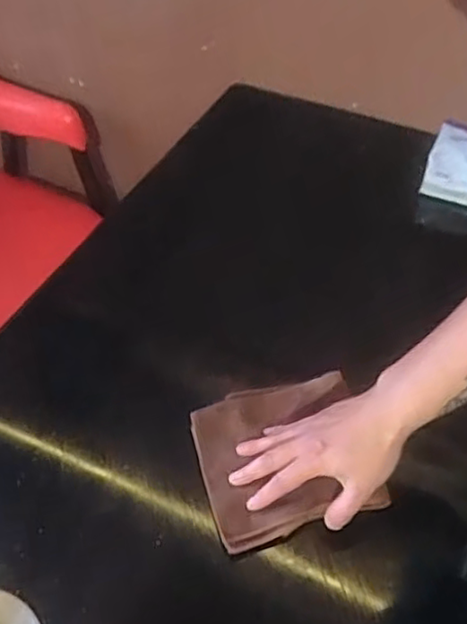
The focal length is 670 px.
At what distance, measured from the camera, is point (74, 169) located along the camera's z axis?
4.656 ft

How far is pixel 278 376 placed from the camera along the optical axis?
1637 mm

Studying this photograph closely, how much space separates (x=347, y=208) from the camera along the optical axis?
1.279 m

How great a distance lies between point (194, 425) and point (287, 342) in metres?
0.903

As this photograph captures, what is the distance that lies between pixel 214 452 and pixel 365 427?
16.8 centimetres

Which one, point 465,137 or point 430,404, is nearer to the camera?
point 430,404

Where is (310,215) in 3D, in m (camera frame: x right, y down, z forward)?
(0.145, -0.179, 1.275)

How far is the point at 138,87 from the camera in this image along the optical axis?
121.6 centimetres

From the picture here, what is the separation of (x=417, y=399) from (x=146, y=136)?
3.130 feet

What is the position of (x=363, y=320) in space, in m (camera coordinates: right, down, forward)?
(0.295, 0.022, 1.529)

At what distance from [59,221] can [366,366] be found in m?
0.795

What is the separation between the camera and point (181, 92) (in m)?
1.229

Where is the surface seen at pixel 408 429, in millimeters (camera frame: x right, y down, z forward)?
(151, 102, 576)

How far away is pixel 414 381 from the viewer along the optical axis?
0.559 metres

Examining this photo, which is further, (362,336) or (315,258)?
(362,336)

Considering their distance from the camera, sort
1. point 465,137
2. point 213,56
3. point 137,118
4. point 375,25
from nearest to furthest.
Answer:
point 465,137 → point 375,25 → point 213,56 → point 137,118

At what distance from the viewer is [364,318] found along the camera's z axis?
4.998ft

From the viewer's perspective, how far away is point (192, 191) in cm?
108.1

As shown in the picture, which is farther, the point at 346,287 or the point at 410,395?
the point at 346,287

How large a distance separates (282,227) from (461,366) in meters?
0.773

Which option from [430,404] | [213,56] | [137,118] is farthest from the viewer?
[137,118]

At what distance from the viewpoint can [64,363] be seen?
57.06 inches

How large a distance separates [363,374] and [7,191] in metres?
0.926
